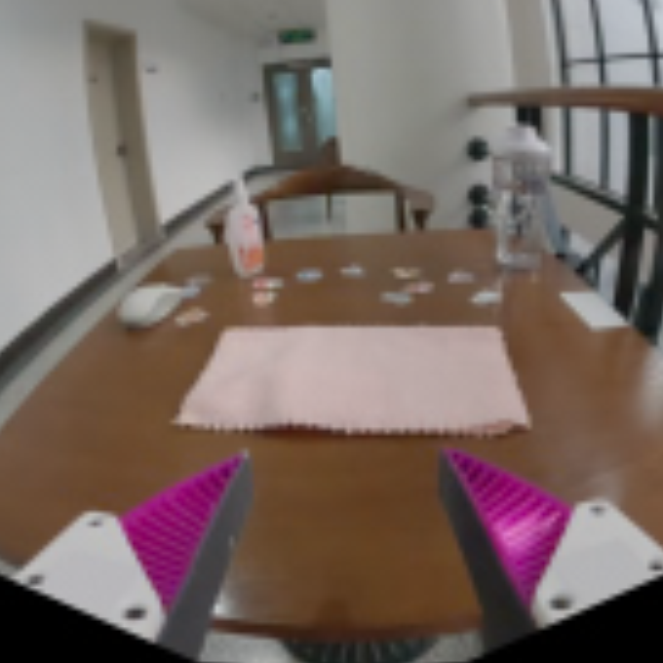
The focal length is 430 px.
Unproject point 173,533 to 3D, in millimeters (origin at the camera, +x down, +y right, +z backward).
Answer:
(56, -43, -102)

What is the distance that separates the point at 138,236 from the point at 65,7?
2290mm

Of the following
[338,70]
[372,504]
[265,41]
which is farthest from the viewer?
[265,41]

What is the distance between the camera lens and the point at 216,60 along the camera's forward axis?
4905 mm

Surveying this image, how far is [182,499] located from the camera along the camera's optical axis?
11.9cm

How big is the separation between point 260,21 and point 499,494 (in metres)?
6.84

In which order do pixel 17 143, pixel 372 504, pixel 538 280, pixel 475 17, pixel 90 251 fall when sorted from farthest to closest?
pixel 90 251
pixel 17 143
pixel 475 17
pixel 538 280
pixel 372 504

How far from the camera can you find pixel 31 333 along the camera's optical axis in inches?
81.74

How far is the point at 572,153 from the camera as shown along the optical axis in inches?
191.43

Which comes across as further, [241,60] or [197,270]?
[241,60]

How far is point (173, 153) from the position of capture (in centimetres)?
399.4

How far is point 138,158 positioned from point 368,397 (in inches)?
151.62

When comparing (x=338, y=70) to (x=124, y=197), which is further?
(x=124, y=197)

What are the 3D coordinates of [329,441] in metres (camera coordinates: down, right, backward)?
(0.083, -0.002, -0.316)

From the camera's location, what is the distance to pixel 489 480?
0.411ft

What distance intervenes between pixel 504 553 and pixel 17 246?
2.68 m

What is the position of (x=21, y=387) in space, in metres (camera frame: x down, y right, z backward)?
(0.324, -1.553, -1.712)

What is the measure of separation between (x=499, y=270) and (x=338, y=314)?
0.25 m

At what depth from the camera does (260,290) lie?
0.58 meters

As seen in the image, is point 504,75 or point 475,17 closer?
point 475,17

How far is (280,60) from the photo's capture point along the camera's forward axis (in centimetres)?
594.8

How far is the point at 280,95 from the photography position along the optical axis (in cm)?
622.1

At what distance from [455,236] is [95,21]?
3.43 meters
